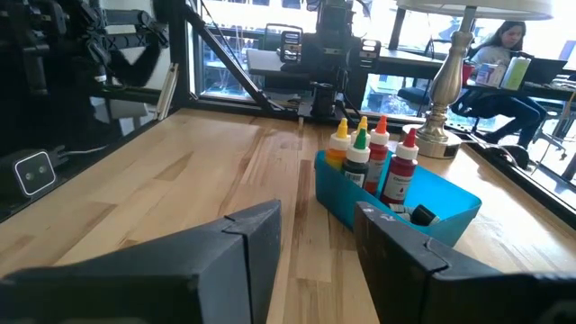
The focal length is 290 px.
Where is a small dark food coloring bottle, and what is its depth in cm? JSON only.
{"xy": [355, 166], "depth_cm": 35.4}
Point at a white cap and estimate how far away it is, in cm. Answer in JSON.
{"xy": [379, 139], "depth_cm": 41.3}
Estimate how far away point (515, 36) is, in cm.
205.4
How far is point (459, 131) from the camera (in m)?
0.734
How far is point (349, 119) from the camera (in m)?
0.715
